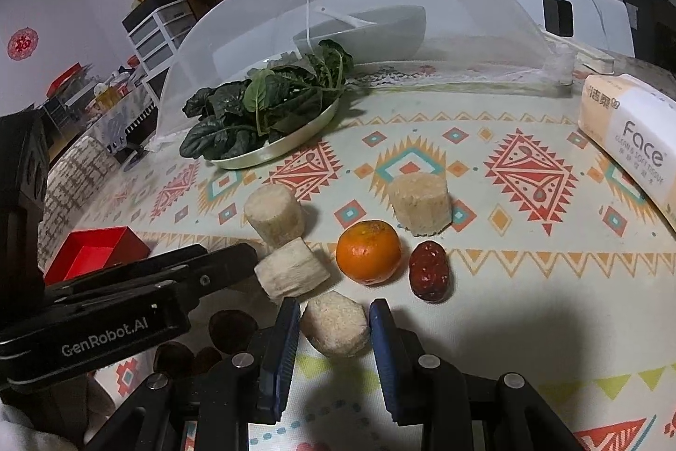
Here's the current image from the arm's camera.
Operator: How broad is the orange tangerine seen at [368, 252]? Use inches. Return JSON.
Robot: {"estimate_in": 1.3}
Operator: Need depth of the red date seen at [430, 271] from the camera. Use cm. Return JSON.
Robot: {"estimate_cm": 12.7}
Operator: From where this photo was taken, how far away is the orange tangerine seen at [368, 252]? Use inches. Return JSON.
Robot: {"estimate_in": 5.3}
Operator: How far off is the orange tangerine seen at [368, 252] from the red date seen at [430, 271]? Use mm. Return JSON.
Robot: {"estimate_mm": 31}
